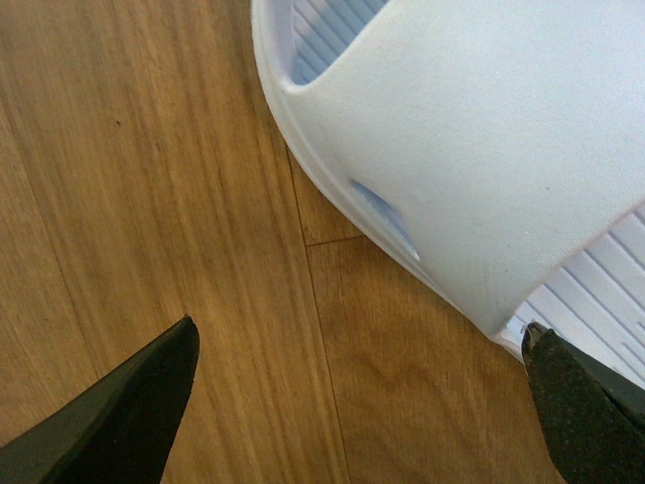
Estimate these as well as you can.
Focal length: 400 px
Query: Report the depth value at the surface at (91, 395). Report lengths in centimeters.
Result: 7.0 centimeters
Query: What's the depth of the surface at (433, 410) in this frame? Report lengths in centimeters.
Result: 17.8 centimeters
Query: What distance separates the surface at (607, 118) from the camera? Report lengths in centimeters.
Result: 7.7 centimeters
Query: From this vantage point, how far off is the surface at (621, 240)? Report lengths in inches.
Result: 5.6 inches
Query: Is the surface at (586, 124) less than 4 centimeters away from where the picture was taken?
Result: no
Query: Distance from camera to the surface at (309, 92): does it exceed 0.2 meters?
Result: no
